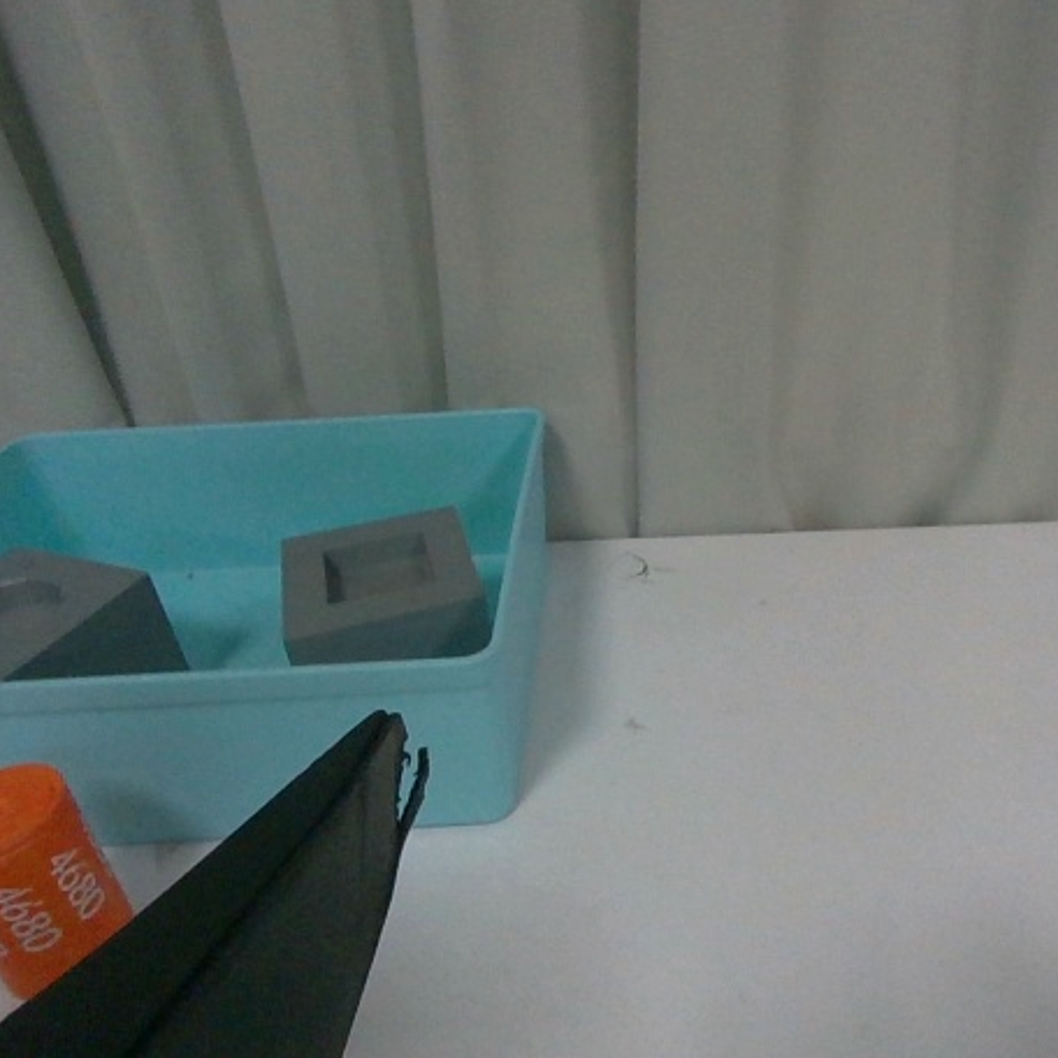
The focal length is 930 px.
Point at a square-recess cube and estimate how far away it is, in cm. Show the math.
Position in the image: (383, 588)
Edge pixels: (284, 607), (479, 578)
Size in the image = sqrt((479 - 284)^2 + (607 - 578)^2) = 197 px
Actual size: about 8.8 cm
Depth = focal length * actual size / size in the image = 930 * 8.8 / 197 = 41.5 cm
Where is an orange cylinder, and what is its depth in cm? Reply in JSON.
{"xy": [12, 859], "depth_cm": 31.3}
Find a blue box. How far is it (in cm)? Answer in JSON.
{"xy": [172, 755], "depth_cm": 37.6}
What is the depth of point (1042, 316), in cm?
53.5
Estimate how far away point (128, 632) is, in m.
0.439
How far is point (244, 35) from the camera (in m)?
0.437
